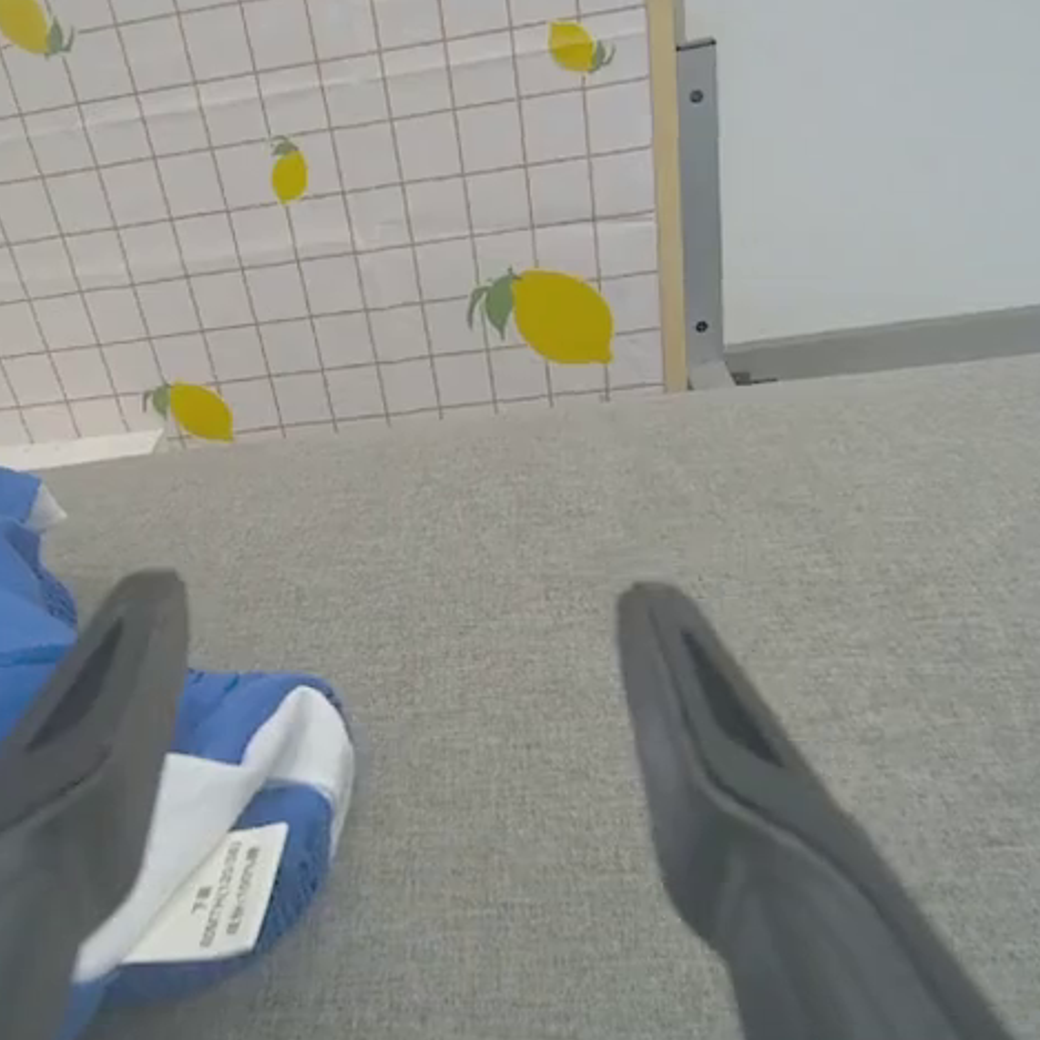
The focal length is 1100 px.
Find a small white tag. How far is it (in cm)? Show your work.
Position in the image: (209, 923)
Edges: (180, 961), (287, 831)
Apparent span = √((287 − 180)² + (961 − 831)²) = 168 px
Real span ≈ 2.9 cm
Depth = focal length × real span / apparent span = 1100 × 2.9 / 168 = 19.0 cm
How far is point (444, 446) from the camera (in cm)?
41.7
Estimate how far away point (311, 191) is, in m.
0.889
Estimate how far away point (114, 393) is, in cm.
101.0
